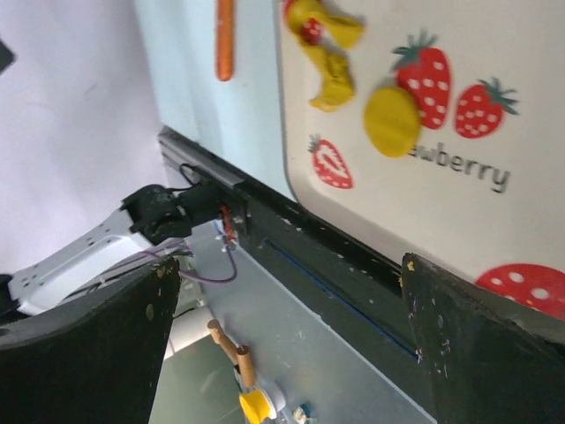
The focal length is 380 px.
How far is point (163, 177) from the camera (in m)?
0.920
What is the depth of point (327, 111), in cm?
34.8
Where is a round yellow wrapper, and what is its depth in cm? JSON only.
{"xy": [390, 115], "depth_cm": 28.9}
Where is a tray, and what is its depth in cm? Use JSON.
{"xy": [528, 203], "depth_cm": 23.0}
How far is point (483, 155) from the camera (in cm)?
24.4
